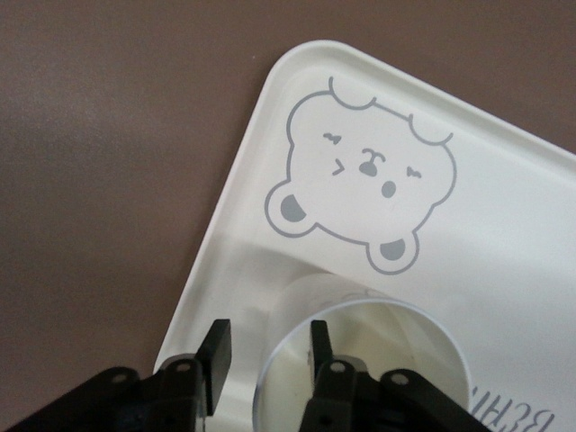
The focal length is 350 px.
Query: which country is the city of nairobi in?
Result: kenya
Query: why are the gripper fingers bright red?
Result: they aren't red, the gripper fingers are black.
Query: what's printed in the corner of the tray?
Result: it has a simple grey line drawing of a cartoon bear face, upside down from this view.
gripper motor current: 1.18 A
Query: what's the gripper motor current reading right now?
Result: 1.18 A
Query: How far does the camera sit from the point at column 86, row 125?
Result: 0.181 meters.
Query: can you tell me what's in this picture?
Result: a black gripper is reaching over a white cup on a white tray with a cartoon bear on it, all on a brown surface.
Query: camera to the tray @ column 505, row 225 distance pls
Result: 0.209 meters.
